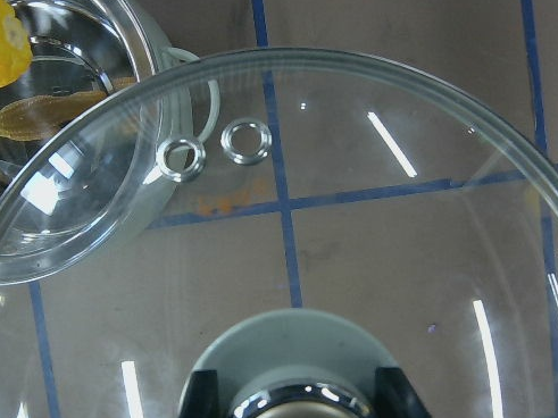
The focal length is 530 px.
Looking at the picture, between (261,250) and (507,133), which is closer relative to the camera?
(507,133)

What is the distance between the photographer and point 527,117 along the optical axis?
47.6 centimetres

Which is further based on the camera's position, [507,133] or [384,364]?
[507,133]

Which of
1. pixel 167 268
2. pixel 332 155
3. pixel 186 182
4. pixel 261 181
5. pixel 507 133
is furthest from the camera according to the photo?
pixel 261 181

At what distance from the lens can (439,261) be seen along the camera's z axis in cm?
45.9

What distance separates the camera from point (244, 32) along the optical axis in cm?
46.3

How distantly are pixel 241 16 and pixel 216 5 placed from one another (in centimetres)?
2.4

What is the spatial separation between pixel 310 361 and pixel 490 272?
0.32 metres

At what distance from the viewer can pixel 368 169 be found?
0.42m

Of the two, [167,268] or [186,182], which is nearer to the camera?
[186,182]

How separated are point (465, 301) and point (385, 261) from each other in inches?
2.89

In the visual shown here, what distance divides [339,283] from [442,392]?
0.405ft

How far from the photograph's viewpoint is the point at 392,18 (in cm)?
46.4

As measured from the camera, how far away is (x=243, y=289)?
0.47 m

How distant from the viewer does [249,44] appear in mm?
463

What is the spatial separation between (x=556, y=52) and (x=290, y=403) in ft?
1.50

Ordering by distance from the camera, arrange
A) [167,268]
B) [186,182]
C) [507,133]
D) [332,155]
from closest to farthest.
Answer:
[507,133] → [186,182] → [332,155] → [167,268]

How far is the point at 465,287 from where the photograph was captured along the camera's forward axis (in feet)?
1.44

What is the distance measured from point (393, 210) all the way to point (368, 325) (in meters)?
0.10

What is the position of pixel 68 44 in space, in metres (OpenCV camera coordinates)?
(-0.173, -0.135, 0.424)

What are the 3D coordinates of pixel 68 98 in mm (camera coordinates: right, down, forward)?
(-176, -93, 431)

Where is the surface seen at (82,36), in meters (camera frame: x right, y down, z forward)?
(-0.159, -0.140, 0.417)

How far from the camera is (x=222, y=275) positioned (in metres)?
0.47
